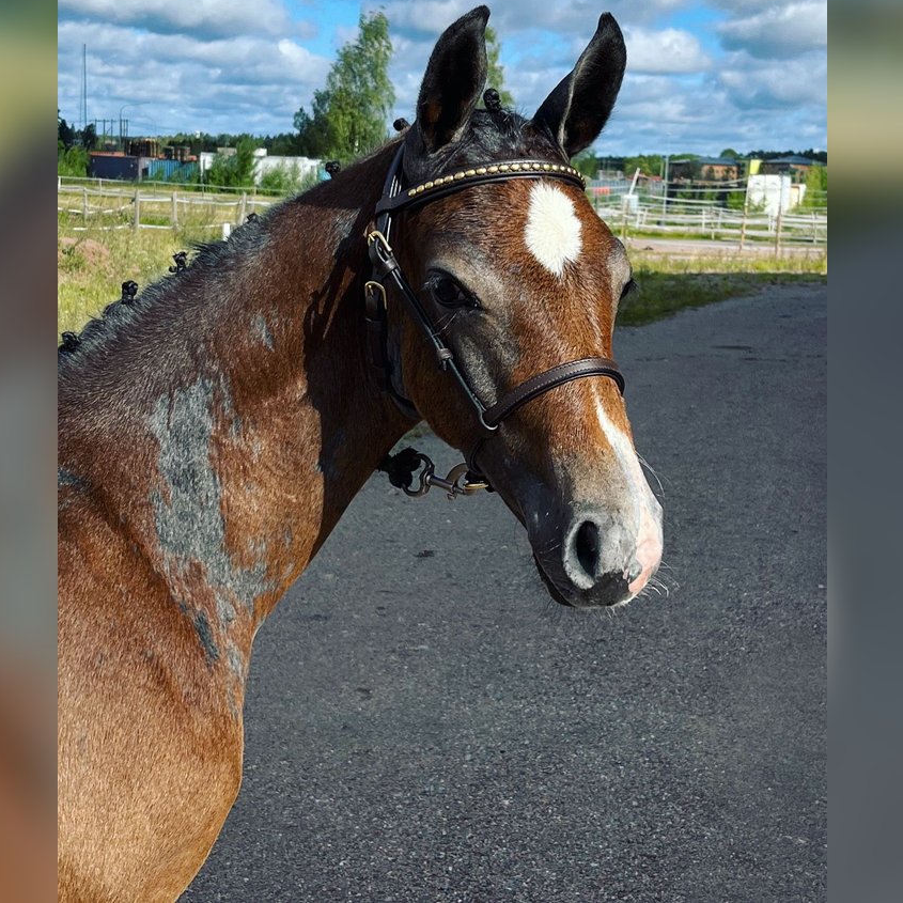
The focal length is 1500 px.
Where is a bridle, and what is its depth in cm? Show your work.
Location: (432, 332)
Endpoints: (402, 145), (466, 494)
Apparent size = sqrt((466 - 402)^2 + (494 - 145)^2) = 355 px
Actual size ≈ 30.1 cm
Distance from the camera = focal length * actual size / apparent size = 1500 * 30.1 / 355 = 127.2 cm
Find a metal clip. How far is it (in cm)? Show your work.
Location: (448, 484)
Endpoints: (405, 488), (486, 484)
Apparent size = sqrt((486 - 405)^2 + (488 - 484)^2) = 81 px
Actual size ≈ 7.4 cm
Distance from the camera = focal length * actual size / apparent size = 1500 * 7.4 / 81 = 137.0 cm
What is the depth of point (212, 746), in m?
1.214
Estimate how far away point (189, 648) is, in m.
1.226
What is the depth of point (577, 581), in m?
1.187
